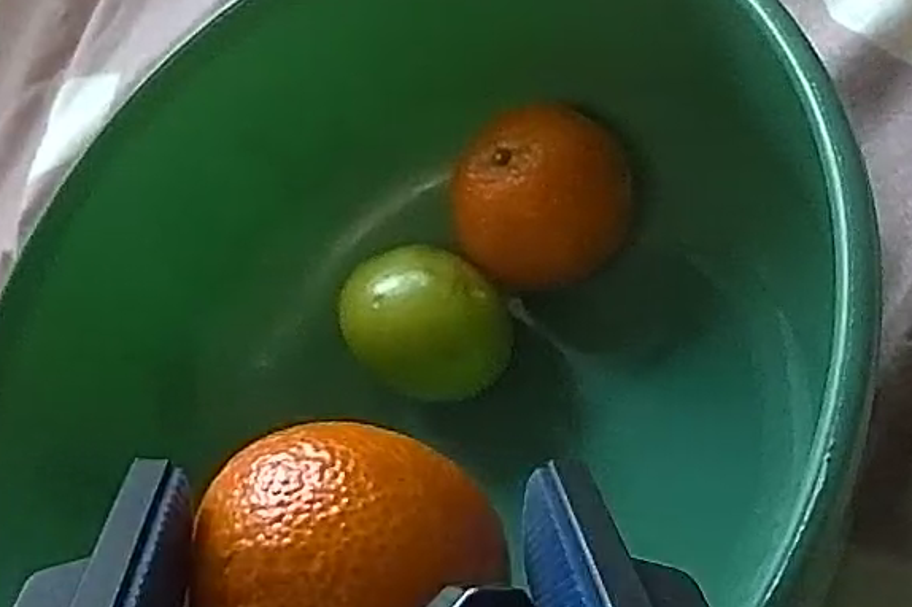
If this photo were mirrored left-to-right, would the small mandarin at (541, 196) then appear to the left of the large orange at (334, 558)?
yes
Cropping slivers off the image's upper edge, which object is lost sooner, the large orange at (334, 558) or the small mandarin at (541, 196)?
the small mandarin
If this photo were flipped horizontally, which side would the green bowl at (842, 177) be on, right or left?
left
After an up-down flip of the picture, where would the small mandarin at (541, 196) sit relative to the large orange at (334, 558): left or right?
right
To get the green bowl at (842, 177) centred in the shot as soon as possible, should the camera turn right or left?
right
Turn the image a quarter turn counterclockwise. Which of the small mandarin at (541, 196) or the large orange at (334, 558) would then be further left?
the small mandarin
